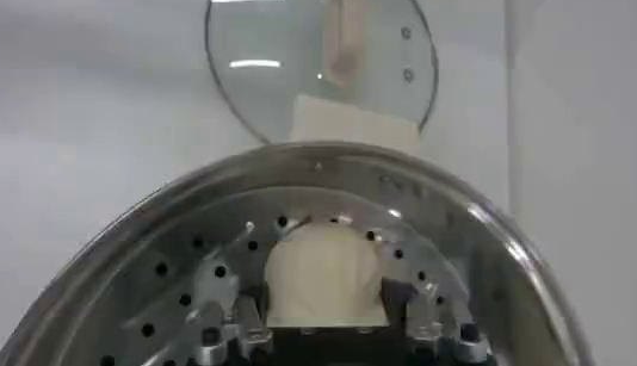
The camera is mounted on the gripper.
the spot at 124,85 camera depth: 385 mm
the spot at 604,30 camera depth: 446 mm
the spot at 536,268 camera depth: 211 mm
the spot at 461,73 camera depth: 532 mm
